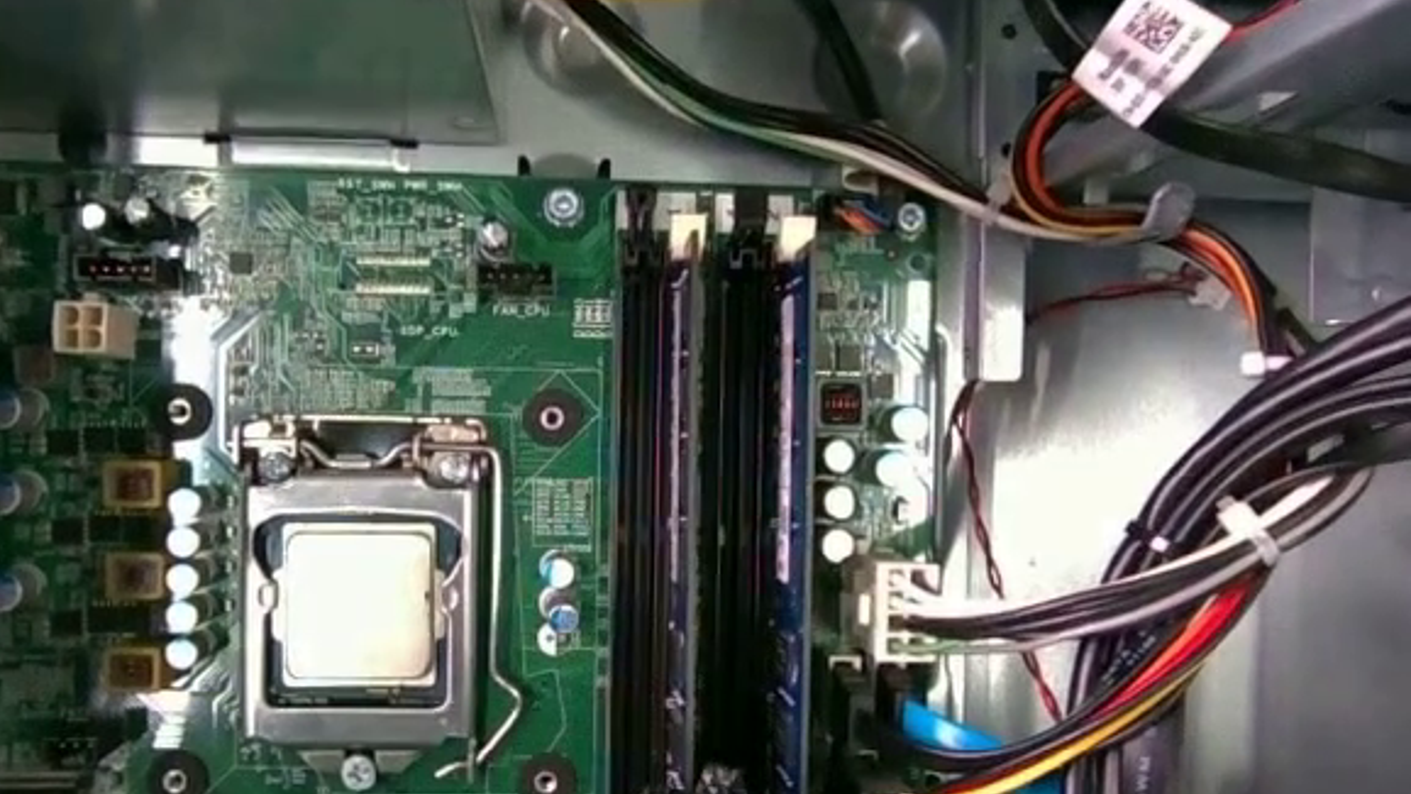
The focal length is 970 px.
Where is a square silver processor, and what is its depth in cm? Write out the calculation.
Pixel: (357, 607)
Edge pixels: (355, 524), (355, 687)
Apparent size = 687 − 524 = 163 px
True size ≈ 3.3 cm
Depth = focal length × true size ÷ apparent size = 970 × 3.3 ÷ 163 = 19.6 cm
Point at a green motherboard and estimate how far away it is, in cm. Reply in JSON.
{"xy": [20, 291], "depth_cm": 19.3}
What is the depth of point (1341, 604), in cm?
23.0
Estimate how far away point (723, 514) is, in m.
0.20
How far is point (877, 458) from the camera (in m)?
0.20
